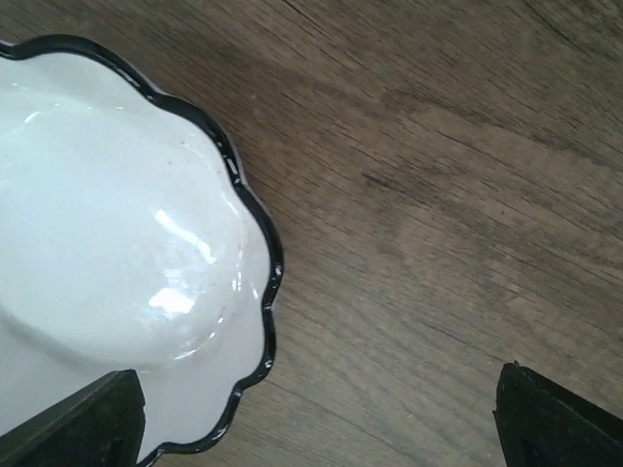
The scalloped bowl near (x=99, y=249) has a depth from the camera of 166 mm.
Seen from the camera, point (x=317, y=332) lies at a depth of 175 mm.
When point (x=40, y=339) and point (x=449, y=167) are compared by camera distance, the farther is point (x=40, y=339).
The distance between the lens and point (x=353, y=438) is 189 mm.
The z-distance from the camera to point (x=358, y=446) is 190 mm.
